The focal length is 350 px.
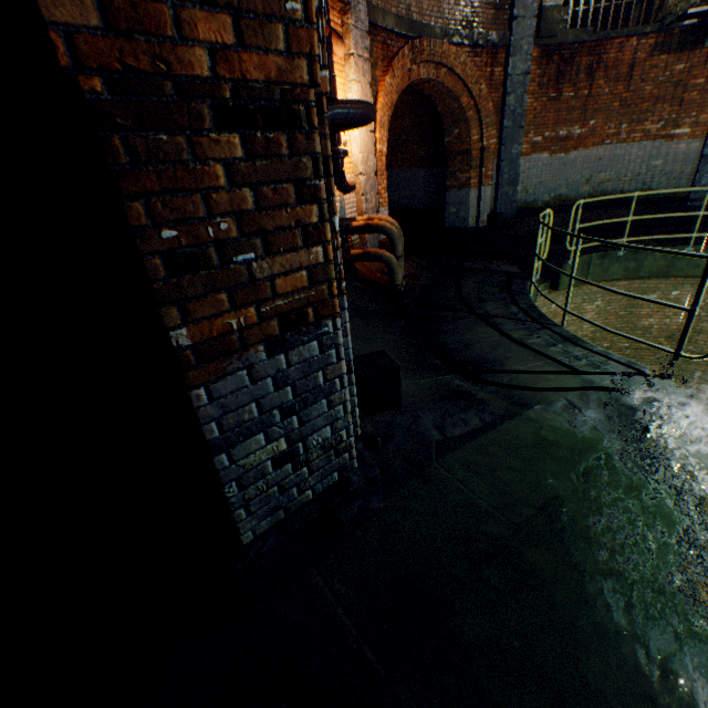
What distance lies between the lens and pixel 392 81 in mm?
7488

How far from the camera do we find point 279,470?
197cm

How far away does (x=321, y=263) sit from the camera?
1747 millimetres

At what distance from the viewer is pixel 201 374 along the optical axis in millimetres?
1517

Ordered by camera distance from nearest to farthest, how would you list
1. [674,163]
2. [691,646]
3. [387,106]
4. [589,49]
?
[691,646]
[387,106]
[589,49]
[674,163]

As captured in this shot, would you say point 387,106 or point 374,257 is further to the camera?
point 387,106

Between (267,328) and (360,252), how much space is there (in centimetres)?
483

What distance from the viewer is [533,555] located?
2.34 m

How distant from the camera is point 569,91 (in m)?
9.75

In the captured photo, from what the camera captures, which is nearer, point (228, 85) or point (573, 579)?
point (228, 85)

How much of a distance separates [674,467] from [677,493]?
449 millimetres

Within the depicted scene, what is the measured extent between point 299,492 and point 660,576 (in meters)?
2.26

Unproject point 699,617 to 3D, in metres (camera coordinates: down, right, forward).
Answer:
(1.46, 1.91, 1.96)

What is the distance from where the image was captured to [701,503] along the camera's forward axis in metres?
2.56

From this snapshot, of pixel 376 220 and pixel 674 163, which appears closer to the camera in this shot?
pixel 376 220

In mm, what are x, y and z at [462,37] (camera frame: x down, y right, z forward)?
(-7540, 2592, 8422)

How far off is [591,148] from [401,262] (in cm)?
846

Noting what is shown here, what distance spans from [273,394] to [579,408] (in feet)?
9.91

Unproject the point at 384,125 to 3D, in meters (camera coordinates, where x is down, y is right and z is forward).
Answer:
(-4.91, 0.65, 7.61)

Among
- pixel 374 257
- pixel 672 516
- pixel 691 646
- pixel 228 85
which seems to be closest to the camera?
pixel 228 85

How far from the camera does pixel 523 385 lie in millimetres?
3738

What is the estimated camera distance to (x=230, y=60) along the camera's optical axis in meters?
1.22

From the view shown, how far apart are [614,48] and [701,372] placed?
8.82m
